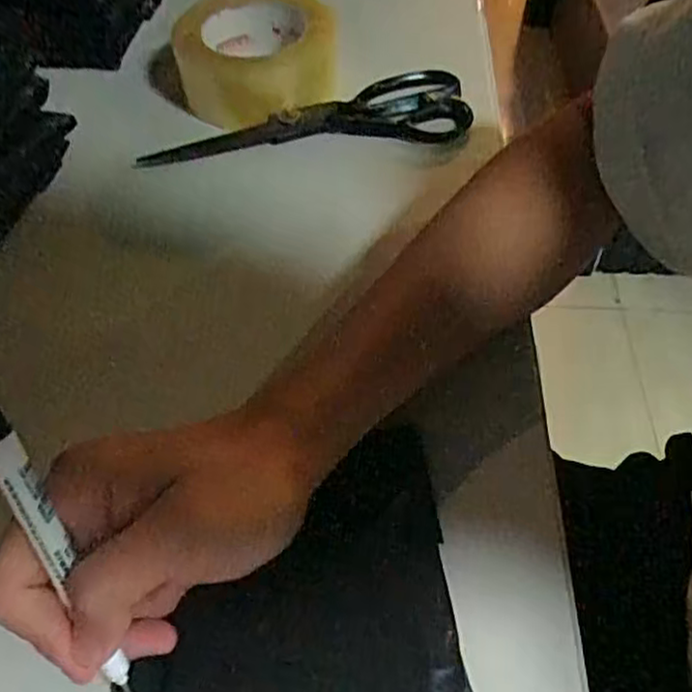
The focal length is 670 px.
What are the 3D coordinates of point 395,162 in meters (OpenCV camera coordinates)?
(0.034, -0.127, 0.464)

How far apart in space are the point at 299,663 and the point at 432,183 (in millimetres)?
312

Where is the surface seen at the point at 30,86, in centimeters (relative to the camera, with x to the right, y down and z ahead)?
(-19.3, -15.9, 41.1)

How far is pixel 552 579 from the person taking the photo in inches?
10.96

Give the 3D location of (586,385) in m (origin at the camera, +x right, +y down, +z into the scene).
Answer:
(0.445, 0.072, 1.245)

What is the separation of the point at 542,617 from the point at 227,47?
1.519 feet

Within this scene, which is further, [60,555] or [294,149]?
[294,149]

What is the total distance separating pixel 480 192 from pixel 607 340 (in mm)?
950

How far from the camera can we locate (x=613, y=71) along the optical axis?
0.895 ft

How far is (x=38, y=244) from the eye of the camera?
1.367 ft

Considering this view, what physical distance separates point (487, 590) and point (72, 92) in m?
0.453

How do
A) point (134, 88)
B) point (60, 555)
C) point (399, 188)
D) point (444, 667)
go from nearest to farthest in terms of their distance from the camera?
point (60, 555) < point (444, 667) < point (399, 188) < point (134, 88)

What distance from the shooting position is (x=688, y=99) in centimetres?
27.6

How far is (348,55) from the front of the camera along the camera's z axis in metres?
0.837

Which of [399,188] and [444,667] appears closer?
[444,667]

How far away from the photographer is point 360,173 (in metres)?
0.463

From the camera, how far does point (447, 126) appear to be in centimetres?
47.4

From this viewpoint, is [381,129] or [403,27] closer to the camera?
[381,129]

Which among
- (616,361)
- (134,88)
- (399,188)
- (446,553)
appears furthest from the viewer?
(616,361)

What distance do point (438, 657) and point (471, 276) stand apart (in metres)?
0.189

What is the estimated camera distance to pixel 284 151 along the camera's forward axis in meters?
0.467

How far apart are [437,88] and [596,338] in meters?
0.816

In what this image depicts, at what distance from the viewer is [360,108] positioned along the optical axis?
1.586 feet
